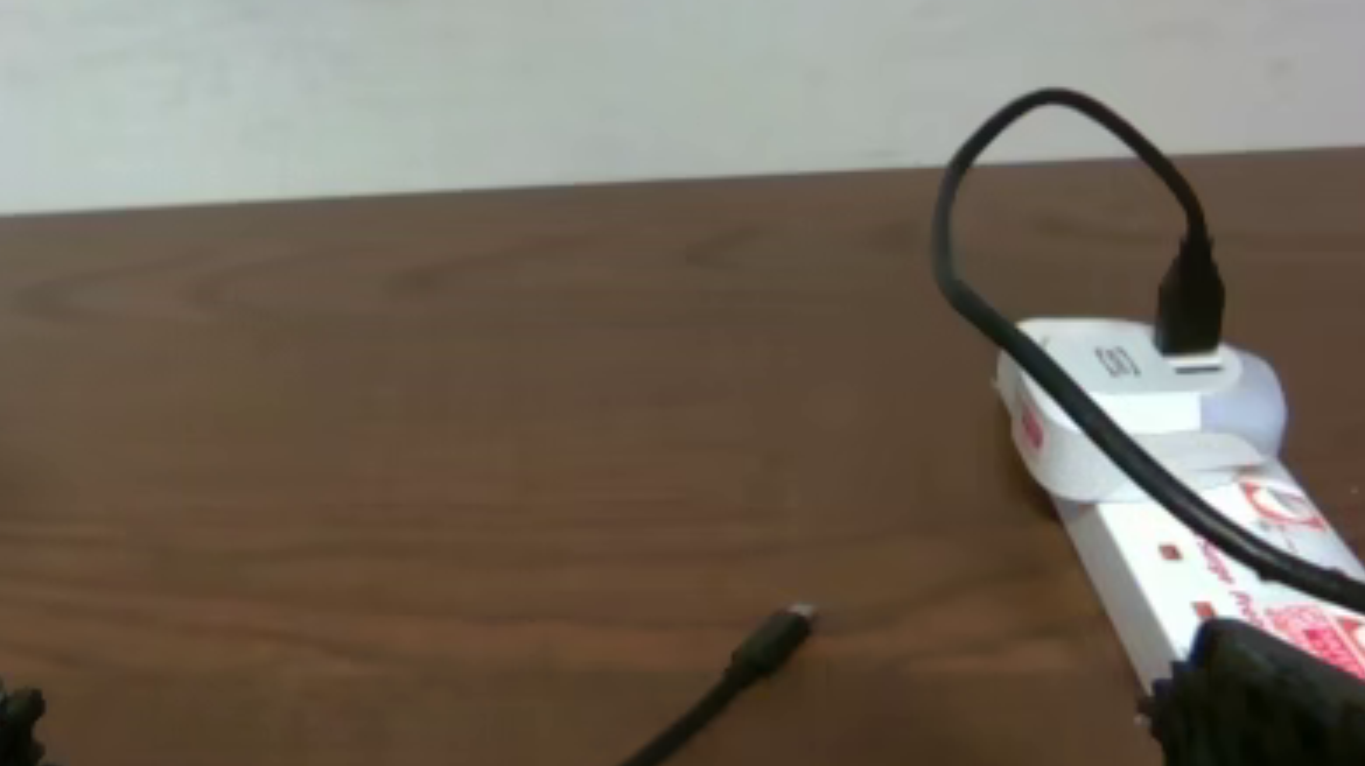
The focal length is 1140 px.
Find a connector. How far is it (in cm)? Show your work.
Position in the image: (1191, 295)
Endpoints: (1190, 236), (1190, 351)
Size in the image = 351 − 236 = 115 px
True size ≈ 3.3 cm
Distance = focal length × true size ÷ size in the image = 1140 × 3.3 ÷ 115 = 32.7 cm
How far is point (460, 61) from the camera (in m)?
0.588
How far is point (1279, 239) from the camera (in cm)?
49.7
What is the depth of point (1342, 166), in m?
0.555
